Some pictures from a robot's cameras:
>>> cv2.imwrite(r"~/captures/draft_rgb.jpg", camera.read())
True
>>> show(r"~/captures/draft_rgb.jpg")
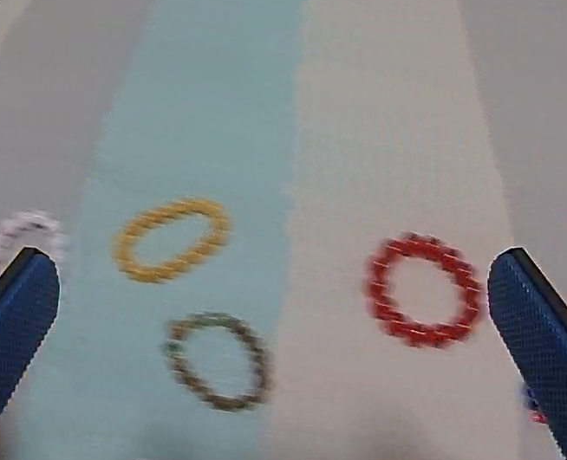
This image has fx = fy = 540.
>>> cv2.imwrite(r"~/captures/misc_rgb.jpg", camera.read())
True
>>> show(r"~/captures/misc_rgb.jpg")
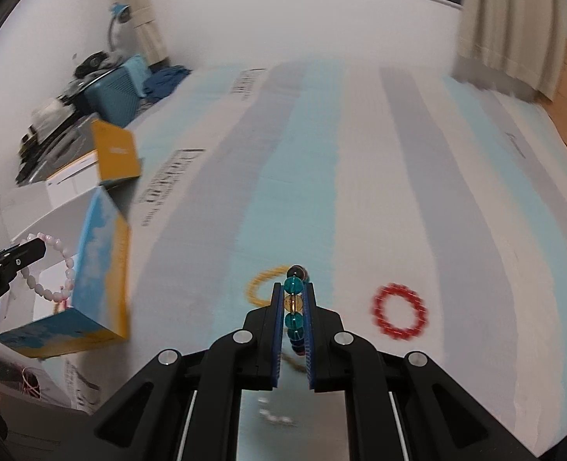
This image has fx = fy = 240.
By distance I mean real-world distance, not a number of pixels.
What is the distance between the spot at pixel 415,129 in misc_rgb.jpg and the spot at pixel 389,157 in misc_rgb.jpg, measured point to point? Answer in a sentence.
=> The distance separating the spot at pixel 415,129 in misc_rgb.jpg and the spot at pixel 389,157 in misc_rgb.jpg is roughly 18.4 cm.
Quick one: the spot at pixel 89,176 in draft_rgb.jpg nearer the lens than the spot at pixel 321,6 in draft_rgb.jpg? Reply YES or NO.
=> YES
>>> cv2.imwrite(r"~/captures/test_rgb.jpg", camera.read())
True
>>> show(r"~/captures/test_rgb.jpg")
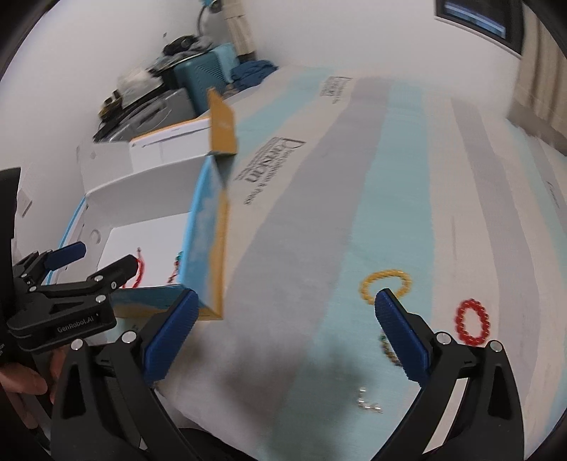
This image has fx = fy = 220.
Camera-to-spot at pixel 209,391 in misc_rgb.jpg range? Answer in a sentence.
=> Seen from the camera, the spot at pixel 209,391 in misc_rgb.jpg lies at a depth of 4.9 cm.
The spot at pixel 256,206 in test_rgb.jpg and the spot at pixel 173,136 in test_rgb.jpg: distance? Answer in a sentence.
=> distance from the spot at pixel 256,206 in test_rgb.jpg to the spot at pixel 173,136 in test_rgb.jpg is roughly 35.6 cm
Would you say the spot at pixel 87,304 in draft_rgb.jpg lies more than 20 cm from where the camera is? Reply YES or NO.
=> YES
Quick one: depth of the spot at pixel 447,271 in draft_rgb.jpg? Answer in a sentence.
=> Along the camera's viewing axis, the spot at pixel 447,271 in draft_rgb.jpg is 33.0 cm out.
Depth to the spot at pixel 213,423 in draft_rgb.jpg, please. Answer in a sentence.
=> The image puts the spot at pixel 213,423 in draft_rgb.jpg at a depth of 29.3 cm.
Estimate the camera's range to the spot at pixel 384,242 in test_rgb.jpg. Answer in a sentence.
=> The distance between the camera and the spot at pixel 384,242 in test_rgb.jpg comes out to 32.8 cm.
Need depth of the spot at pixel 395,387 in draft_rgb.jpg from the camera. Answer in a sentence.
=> Along the camera's viewing axis, the spot at pixel 395,387 in draft_rgb.jpg is 30.0 cm out.
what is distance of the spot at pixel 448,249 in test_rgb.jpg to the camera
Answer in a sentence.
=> From the lens, the spot at pixel 448,249 in test_rgb.jpg is about 30.3 cm away.
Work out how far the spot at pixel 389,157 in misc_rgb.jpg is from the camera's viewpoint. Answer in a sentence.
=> The spot at pixel 389,157 in misc_rgb.jpg sits 46.6 cm from the camera.
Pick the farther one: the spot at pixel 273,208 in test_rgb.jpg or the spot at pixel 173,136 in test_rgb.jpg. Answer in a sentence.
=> Of the spot at pixel 273,208 in test_rgb.jpg and the spot at pixel 173,136 in test_rgb.jpg, the camera is farther from the spot at pixel 173,136 in test_rgb.jpg.
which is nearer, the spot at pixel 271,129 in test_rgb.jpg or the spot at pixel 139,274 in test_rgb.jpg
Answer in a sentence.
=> Out of the spot at pixel 271,129 in test_rgb.jpg and the spot at pixel 139,274 in test_rgb.jpg, closest to the camera is the spot at pixel 139,274 in test_rgb.jpg.
